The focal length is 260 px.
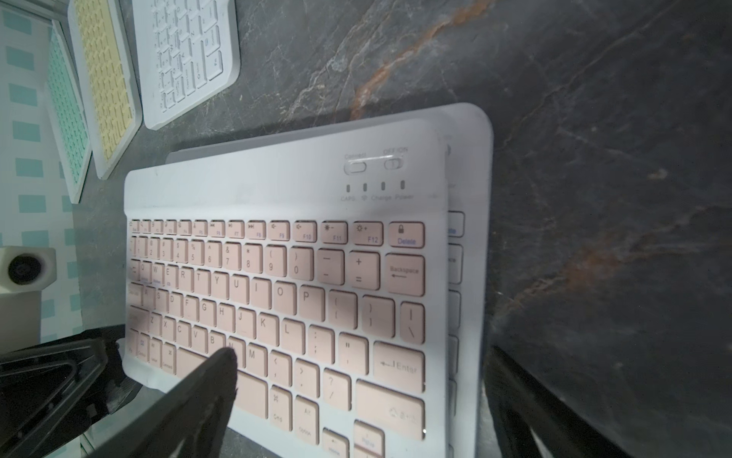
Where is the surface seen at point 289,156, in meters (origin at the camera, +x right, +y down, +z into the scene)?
(-0.038, -0.033, 0.137)

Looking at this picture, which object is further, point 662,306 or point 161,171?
point 161,171

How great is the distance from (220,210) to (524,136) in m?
0.17

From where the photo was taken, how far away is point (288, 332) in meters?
0.14

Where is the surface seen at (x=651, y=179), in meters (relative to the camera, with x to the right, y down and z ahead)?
(0.091, -0.012, 0.080)

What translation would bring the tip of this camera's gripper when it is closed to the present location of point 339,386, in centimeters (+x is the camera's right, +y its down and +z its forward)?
(-1.0, 2.2, 2.7)

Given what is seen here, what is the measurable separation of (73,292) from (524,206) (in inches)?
29.33

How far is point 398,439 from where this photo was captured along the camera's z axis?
0.11 metres

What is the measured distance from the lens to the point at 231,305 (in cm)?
15.8

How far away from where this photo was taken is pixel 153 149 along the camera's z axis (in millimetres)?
264

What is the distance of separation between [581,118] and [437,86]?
5.3cm

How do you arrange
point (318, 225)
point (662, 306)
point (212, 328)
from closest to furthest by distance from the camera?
1. point (662, 306)
2. point (318, 225)
3. point (212, 328)

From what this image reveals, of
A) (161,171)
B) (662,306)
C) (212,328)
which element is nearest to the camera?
(662,306)

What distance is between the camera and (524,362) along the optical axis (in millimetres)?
101

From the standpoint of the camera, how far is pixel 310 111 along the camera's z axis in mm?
150

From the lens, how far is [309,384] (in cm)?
13.0

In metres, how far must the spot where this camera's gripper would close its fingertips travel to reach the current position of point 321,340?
0.04

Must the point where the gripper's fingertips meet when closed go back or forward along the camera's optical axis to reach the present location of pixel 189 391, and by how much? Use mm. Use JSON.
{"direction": "back", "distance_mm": 21}

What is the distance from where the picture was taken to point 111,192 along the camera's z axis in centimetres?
33.7

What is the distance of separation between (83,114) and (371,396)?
52.1 cm

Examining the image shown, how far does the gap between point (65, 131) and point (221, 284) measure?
0.50 metres

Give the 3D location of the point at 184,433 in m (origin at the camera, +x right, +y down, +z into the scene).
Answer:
(-0.049, 0.055, 0.072)

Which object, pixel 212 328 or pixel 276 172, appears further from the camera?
pixel 212 328

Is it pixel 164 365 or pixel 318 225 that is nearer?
pixel 318 225

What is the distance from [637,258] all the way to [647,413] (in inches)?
1.86

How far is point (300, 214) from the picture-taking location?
0.437ft

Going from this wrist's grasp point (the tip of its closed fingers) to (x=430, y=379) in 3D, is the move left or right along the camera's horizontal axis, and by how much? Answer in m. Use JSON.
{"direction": "right", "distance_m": 0.028}
